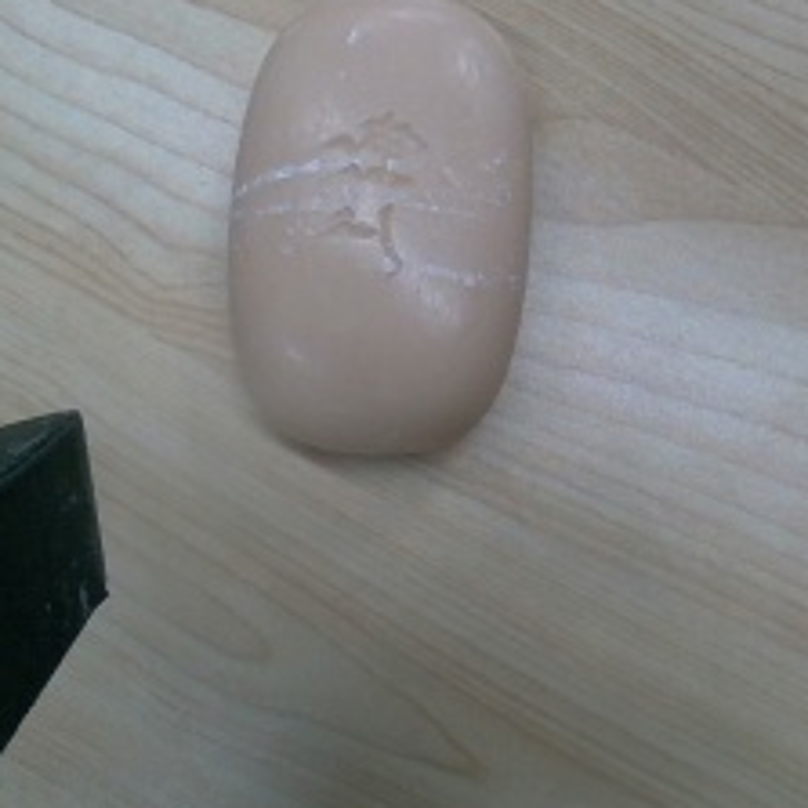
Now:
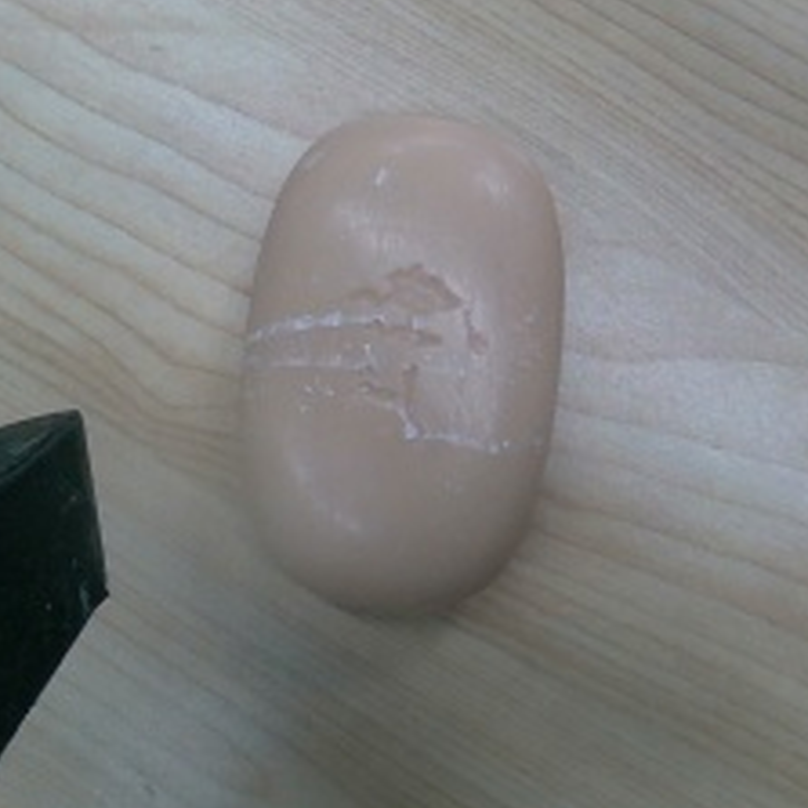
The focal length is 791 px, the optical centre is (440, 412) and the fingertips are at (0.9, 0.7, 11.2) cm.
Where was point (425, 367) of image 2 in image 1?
[400, 205]
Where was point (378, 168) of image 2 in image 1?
[350, 29]
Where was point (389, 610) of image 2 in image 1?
[376, 450]
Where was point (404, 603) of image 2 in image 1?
[389, 439]
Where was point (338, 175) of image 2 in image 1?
[312, 39]
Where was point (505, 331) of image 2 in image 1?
[475, 171]
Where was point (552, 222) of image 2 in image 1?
[516, 78]
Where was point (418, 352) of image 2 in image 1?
[393, 191]
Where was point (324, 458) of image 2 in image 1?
[308, 295]
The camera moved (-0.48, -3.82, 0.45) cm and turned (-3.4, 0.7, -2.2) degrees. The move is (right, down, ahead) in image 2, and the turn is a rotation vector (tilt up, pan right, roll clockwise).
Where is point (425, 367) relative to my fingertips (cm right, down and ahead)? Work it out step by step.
In image 1: (400, 205)
Lens distortion: small
Without the rotation = (400, 205) rotated by (3.4, -0.7, 2.2) degrees = (399, 152)
Shift in y = 152 - 367 = -215 px
Pixels from centre = 152 - 412 = -260 px
Depth = (focal length * move down - pixels from centre * move ahead) / shift = (791 * (-3.82) - (-260) * 0.45) / (-215) = (-3021.62 - (-117)) / (-215) = -2904.62 / (-215) = 13.5 cm
Right of the camera = (x - centre x) * depth / focal length = (425 - 440) * 13.5 / 791 = -0.3 cm
Down from the camera = (y - centre y) * depth / focal length = (367 - 412) * 13.5 / 791 = -0.8 cm
From the fingertips = (right, down, depth) - fingertips = (-0.3, -0.8, 13.5) - (0.9, 0.7, 11.2) = (-1.2, -1.5, 2.3) cm
Between the fingers? no
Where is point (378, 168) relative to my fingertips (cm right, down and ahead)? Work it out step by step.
In image 1: (350, 29)
Lens distortion: small
Without the rotation = (350, 29) rotated by (3.4, -0.7, 2.2) degrees = (353, -35)
Shift in y = -35 - 168 = -203 px
Pixels from centre = -35 - 412 = -447 px
Depth = (focal length * move down - pixels from centre * move ahead) / shift = (791 * (-3.82) - (-447) * 0.45) / (-203) = (-3021.62 - (-201.15)) / (-203) = -2820.47 / (-203) = 13.9 cm
Right of the camera = (x - centre x) * depth / focal length = (378 - 440) * 13.9 / 791 = -1.1 cm
Down from the camera = (y - centre y) * depth / focal length = (168 - 412) * 13.9 / 791 = -4.3 cm
From the fingertips = (right, down, depth) - fingertips = (-1.1, -4.3, 13.9) - (0.9, 0.7, 11.2) = (-2.0, -5.0, 2.7) cm
Between the fingers? no
